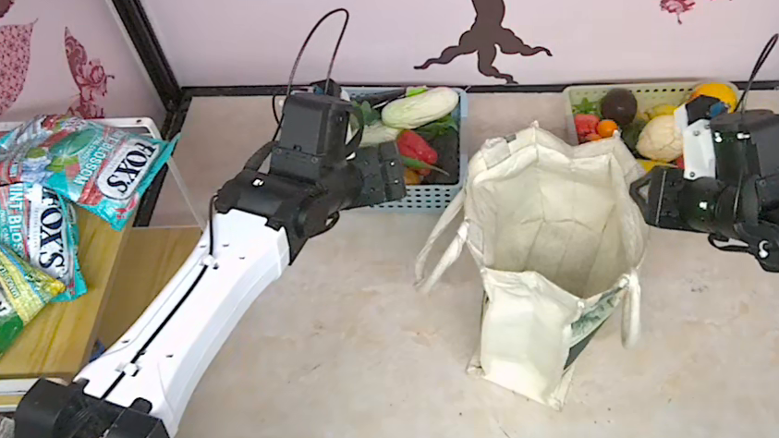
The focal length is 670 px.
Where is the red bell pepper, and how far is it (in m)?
(409, 142), 1.063 m
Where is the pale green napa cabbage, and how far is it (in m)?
(415, 108), 1.071 m
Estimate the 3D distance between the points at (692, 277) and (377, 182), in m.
0.524
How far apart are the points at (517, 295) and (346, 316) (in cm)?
30.4
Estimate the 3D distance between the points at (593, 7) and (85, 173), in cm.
83.7
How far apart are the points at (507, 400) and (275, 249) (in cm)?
46.1
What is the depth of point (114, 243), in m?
0.642
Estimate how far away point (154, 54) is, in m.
1.158
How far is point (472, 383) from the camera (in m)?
0.894
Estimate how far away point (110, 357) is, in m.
0.450
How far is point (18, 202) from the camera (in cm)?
60.0
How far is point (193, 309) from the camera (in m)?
0.487
